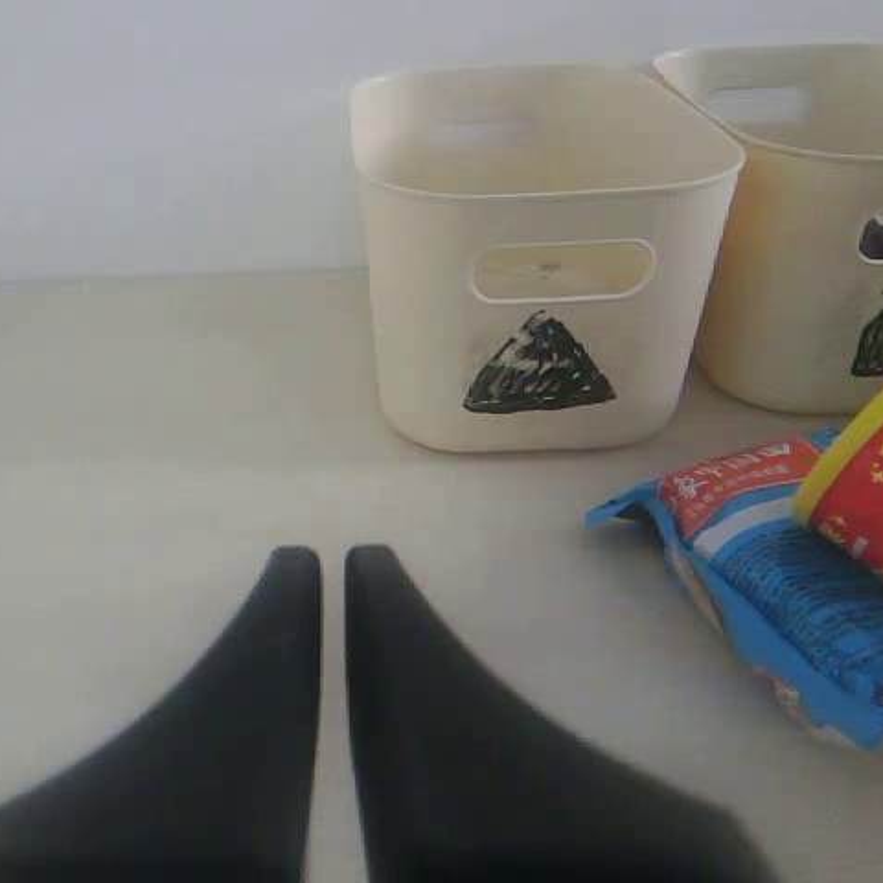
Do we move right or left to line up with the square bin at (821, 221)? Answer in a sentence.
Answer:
The square bin at (821, 221) is positioned to the gripper's right.
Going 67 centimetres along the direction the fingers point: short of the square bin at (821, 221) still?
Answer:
No
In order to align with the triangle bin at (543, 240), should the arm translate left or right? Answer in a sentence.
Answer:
The triangle bin at (543, 240) lies to the gripper's right.
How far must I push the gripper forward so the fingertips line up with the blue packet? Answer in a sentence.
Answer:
The approach depth from the fingertips to the blue packet is about 16.6 centimetres.
